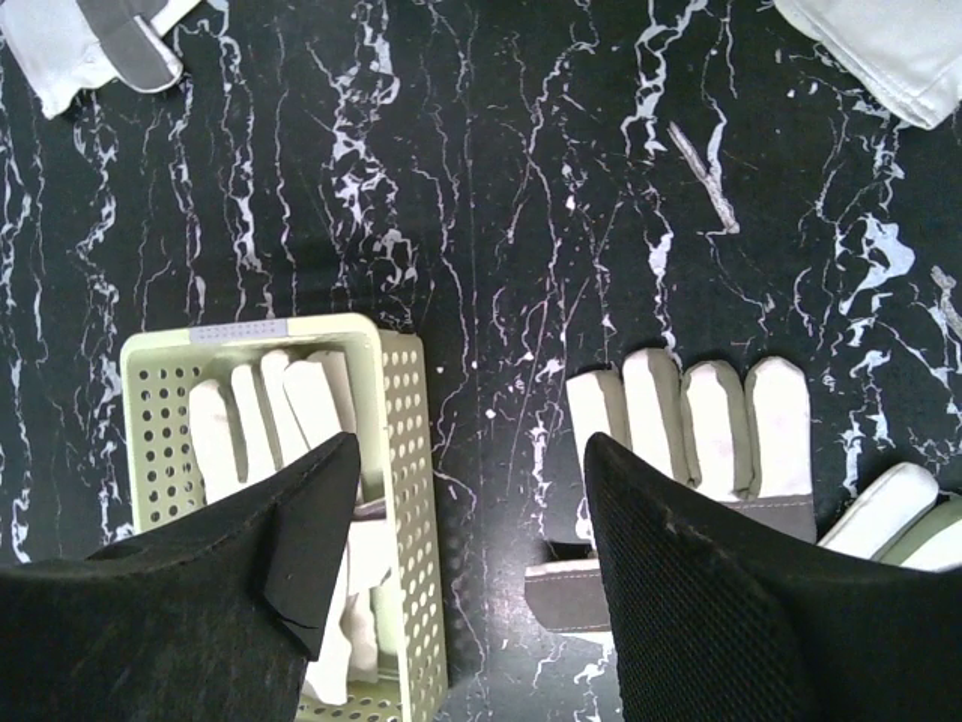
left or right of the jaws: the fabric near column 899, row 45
right
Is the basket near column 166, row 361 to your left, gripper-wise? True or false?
true
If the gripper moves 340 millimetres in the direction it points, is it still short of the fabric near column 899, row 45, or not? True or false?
false
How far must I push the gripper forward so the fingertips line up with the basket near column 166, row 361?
about 20.6 centimetres
